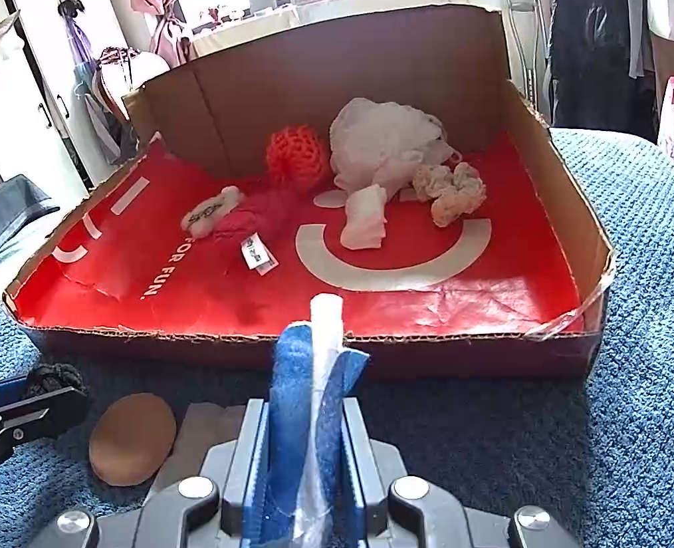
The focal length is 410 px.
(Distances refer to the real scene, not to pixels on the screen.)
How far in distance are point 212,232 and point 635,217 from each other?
33.5 centimetres

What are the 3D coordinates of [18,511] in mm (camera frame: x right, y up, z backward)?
(-179, -132, -148)

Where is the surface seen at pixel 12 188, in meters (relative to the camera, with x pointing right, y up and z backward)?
(-1.130, 0.334, -1.082)

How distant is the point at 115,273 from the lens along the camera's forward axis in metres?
0.30

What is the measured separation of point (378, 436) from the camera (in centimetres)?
16.0

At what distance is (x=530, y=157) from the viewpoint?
0.24 metres

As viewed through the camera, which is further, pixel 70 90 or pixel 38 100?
pixel 70 90

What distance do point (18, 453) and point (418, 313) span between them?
261mm

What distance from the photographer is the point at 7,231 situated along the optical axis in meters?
1.07

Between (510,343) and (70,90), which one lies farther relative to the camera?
(70,90)

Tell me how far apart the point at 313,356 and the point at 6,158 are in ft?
5.79

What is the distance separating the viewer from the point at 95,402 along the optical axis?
20.3 cm

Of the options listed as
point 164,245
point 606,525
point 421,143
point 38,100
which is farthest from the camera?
point 38,100

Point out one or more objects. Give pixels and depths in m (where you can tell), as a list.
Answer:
- white cabinet [12,65]: 1.105 m
- red crochet ball [294,152]: 0.307 m
- cardboard tray [232,351]: 0.173 m
- white mesh pouf [384,137]

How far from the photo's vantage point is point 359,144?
293 millimetres

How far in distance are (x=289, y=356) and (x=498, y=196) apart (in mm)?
229

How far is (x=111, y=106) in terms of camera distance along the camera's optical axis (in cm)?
145.6

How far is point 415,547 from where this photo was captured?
6.2 centimetres
